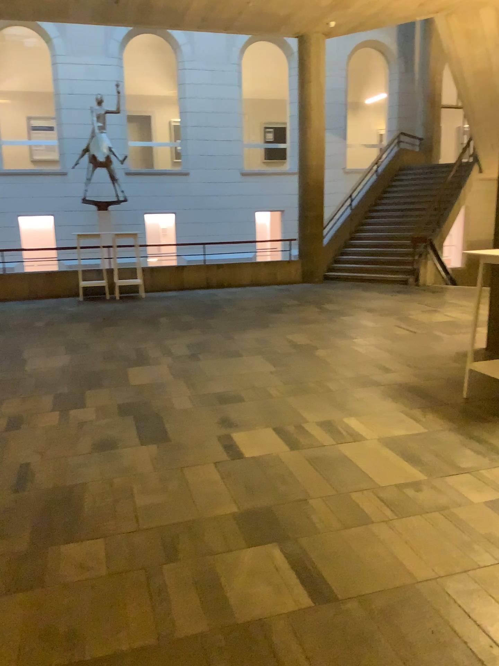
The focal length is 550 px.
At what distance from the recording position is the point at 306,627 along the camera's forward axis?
2.05m

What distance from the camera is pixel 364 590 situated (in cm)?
223

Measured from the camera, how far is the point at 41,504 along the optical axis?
9.64 feet

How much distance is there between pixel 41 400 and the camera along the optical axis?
178 inches

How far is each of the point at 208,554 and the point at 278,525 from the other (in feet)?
1.31

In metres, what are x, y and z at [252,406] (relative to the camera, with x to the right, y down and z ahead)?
(0.03, 0.64, 4.40)

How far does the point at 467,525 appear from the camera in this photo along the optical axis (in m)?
2.66

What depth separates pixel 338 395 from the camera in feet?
15.0

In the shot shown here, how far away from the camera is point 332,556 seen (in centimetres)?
245

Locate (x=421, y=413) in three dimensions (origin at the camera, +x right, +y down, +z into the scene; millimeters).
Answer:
(1288, 656, 4117)

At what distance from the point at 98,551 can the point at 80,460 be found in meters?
1.02

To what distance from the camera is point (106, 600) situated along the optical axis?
2.20m

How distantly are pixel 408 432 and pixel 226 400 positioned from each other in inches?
58.3

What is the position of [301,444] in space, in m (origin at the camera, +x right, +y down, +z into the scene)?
(0.35, 0.79, 3.64)

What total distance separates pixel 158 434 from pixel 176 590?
168cm

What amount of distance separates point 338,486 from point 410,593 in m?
0.89

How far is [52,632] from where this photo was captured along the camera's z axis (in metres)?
2.04
